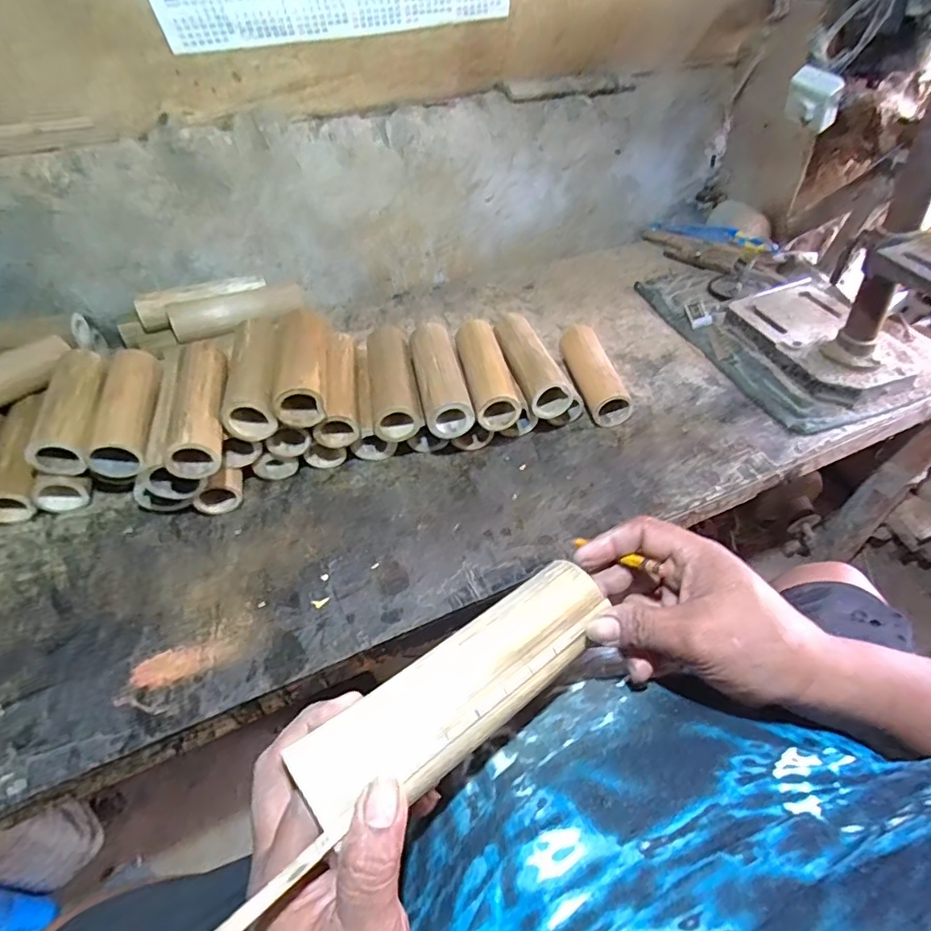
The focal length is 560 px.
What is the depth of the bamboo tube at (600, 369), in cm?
82.3
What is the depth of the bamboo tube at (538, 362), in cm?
76.3
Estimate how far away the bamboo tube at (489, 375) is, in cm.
73.8
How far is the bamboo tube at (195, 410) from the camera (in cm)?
62.4
